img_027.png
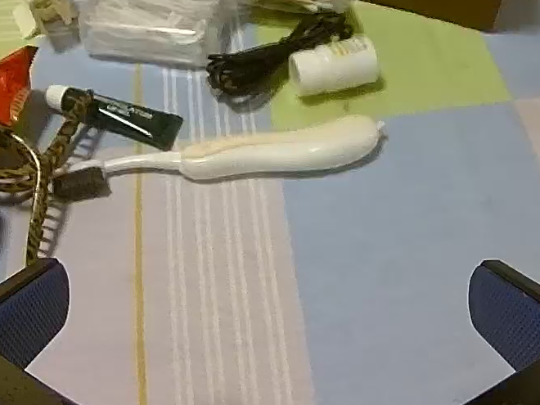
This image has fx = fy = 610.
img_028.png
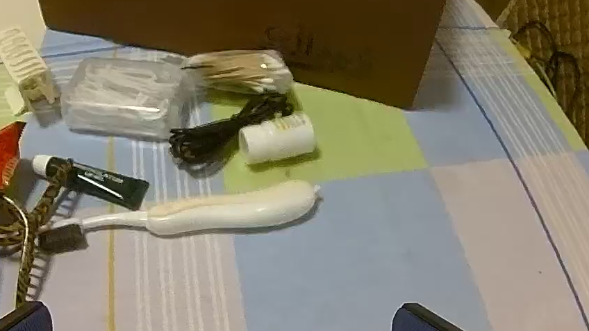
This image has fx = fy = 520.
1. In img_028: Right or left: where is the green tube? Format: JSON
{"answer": "left"}
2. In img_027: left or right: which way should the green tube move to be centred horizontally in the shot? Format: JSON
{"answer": "right"}
